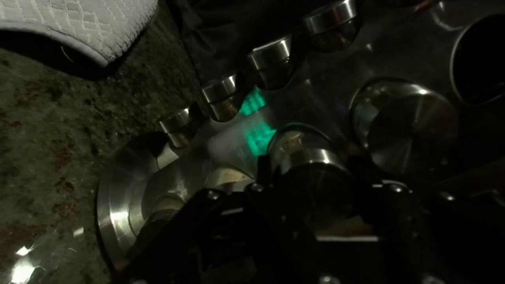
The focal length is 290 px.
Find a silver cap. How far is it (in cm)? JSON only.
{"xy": [272, 52], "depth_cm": 24.1}
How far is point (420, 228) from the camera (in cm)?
9.2
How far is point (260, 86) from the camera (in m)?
0.256
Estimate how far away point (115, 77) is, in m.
0.344
